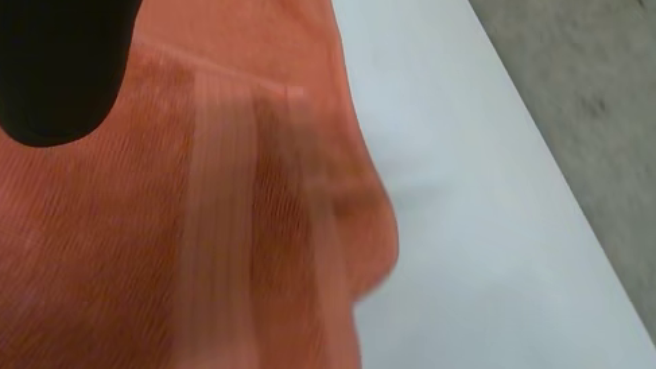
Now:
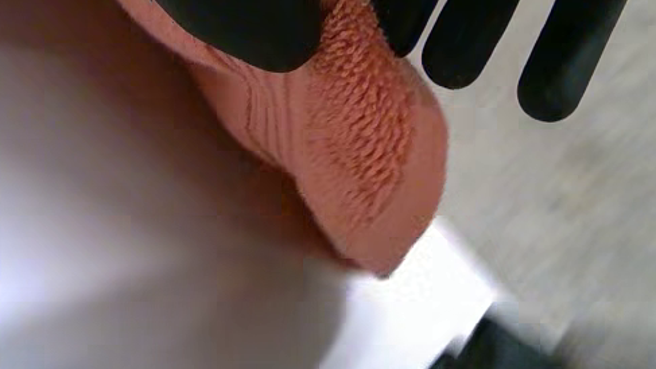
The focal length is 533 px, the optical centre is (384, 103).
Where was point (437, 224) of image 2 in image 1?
[595, 257]
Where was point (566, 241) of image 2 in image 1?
out of view
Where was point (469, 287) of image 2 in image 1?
[610, 331]
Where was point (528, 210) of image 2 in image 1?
out of view
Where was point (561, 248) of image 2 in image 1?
out of view
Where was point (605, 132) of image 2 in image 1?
out of view
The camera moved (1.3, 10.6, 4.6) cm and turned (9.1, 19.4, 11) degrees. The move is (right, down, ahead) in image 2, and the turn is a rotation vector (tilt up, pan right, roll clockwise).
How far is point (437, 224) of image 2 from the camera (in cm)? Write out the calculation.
Same point in image 1: (595, 257)
Lens distortion: small
Corrected for the turn = (595, 257) rotated by (-9.1, -19.4, -11) degrees = (443, 311)
Disparity in y = 311 - 224 = 87 px
Pixels from centre = 311 - 103 = 208 px
Depth = (focal length · move down - pixels from centre · move ahead) / disparity = (533 · 10.6 - 208 · 4.6) / 87 = (5649.8 - 956.8) / 87 = 4693 / 87 = 53.9 cm
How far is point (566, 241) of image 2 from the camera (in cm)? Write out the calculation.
Same point in image 1: out of view, so can't triangulate
Depth by eye ≈ 52.9 cm
